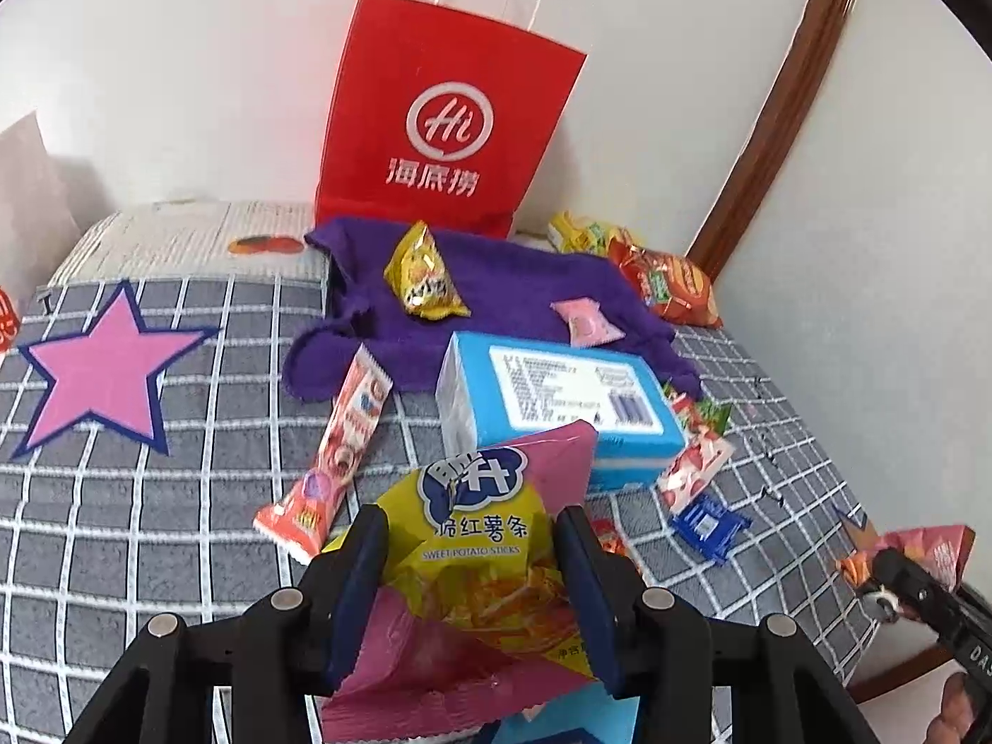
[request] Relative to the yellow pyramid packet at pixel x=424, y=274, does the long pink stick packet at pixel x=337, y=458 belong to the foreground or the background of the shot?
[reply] the foreground
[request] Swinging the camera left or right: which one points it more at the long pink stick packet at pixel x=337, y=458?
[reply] left
